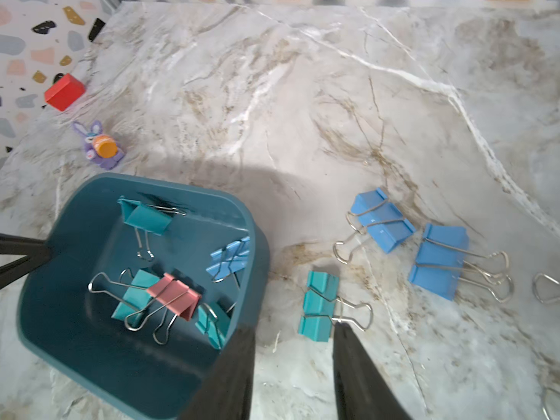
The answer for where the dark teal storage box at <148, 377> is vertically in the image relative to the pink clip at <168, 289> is down.
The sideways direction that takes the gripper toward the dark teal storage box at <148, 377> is left.
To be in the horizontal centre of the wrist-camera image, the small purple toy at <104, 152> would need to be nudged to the right.
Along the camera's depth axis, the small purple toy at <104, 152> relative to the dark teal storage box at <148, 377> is farther.
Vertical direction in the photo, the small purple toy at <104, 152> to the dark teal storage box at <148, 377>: down.
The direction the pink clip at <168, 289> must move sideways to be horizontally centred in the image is right.
